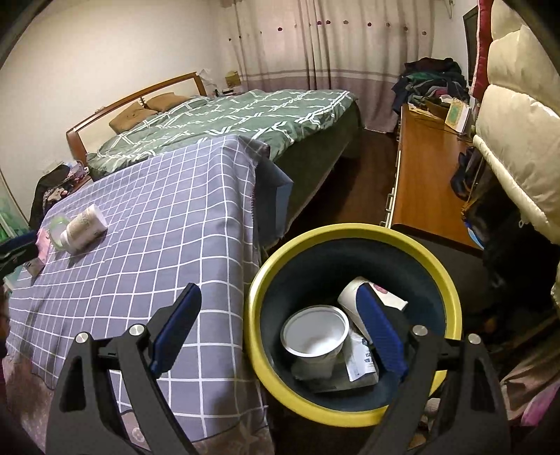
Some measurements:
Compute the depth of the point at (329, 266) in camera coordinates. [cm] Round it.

29 centimeters.

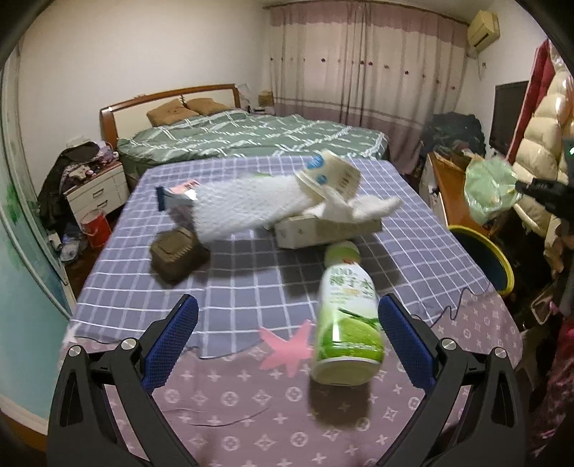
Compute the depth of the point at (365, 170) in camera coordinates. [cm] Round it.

50 centimeters.

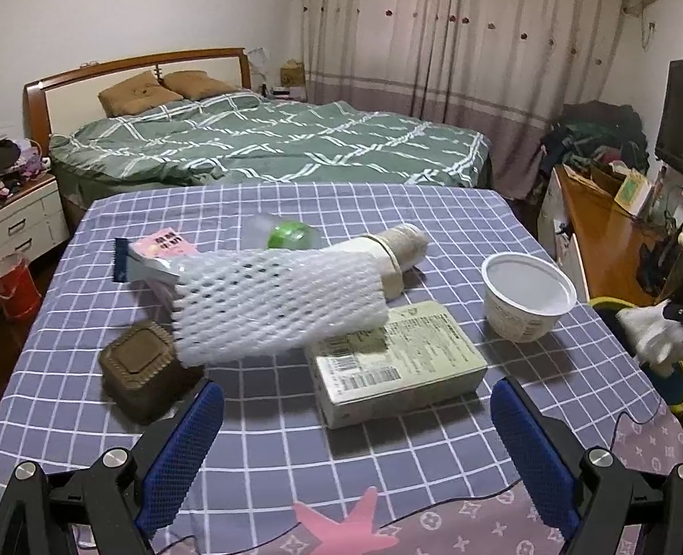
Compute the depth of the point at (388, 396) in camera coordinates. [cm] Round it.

21 centimeters.

